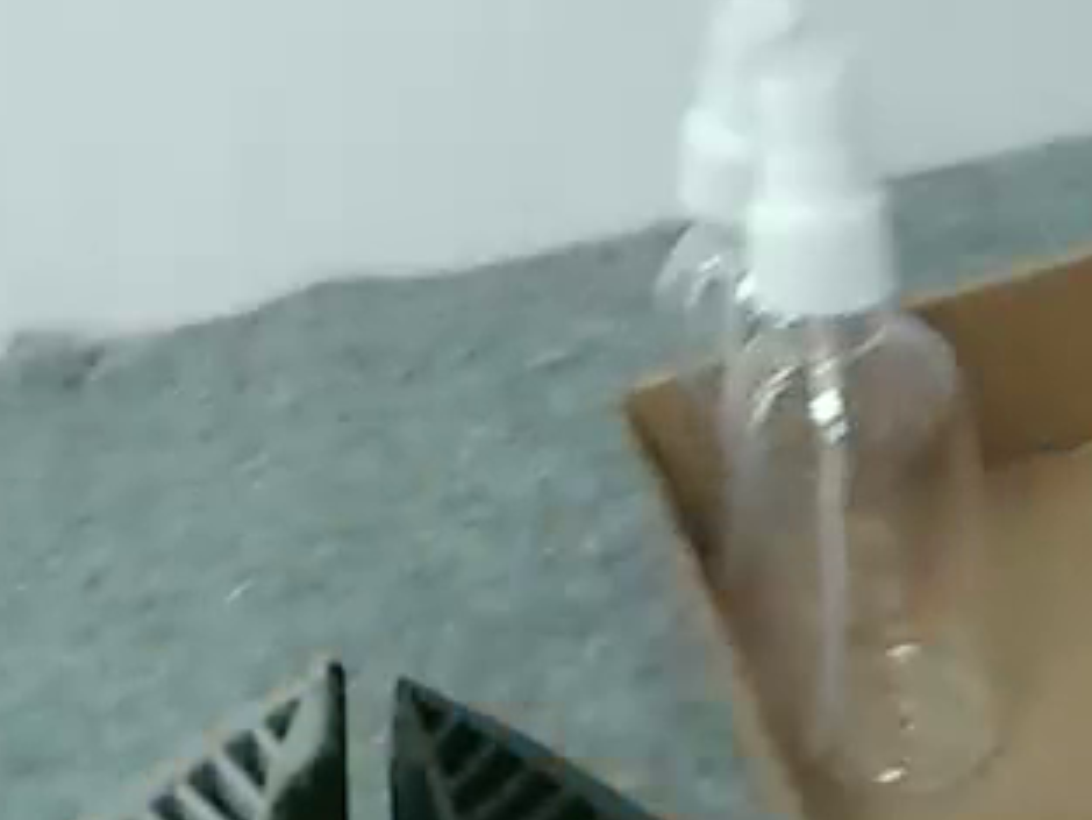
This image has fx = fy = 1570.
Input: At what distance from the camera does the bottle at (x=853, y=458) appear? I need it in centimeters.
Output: 26.5cm
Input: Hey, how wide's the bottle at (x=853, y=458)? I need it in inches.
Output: 1.5in
